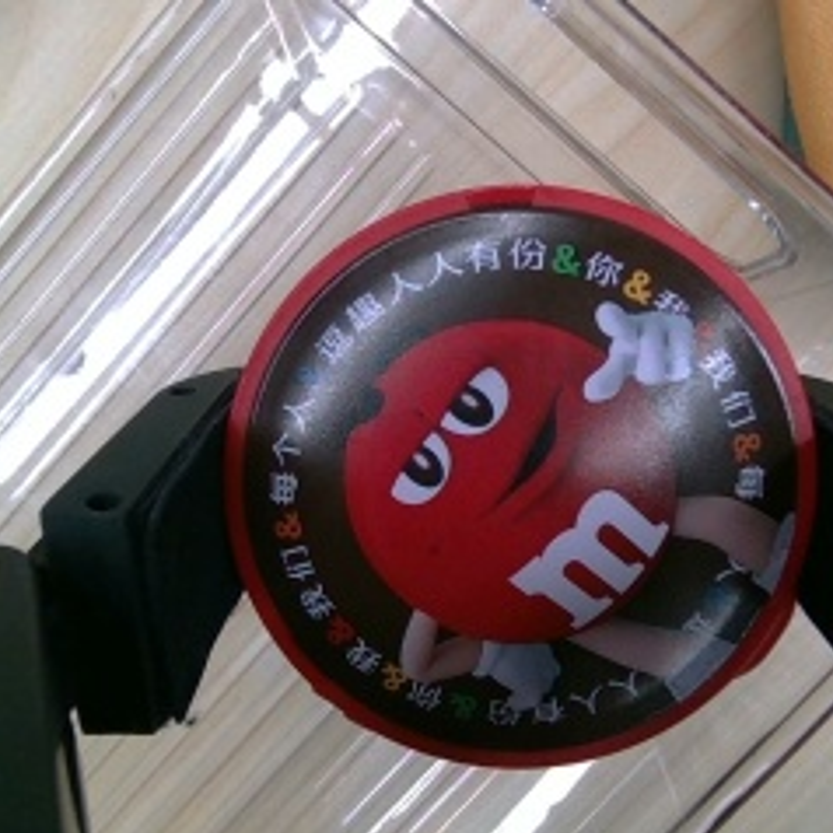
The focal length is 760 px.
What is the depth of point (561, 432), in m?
0.08
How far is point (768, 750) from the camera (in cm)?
16.5
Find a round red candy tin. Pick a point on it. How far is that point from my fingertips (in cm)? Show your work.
Where the fingertips would meet: pixel (526, 433), depth ≈ 11.2 cm
Round red candy tin: pixel (523, 446), depth ≈ 8.0 cm
Ahead = object depth - fingertip depth = 8.0 - 11.2 = -3.2 cm
Right of the fingertips ≈ -0.3 cm
Down from the fingertips ≈ 0.1 cm
Straight-line distance = sqrt(ahead^2 + right^2 + down^2) = sqrt((-3.2)^2 + (-0.3)^2 + 0.1^2) = 3.2 cm
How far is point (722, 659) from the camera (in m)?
0.08
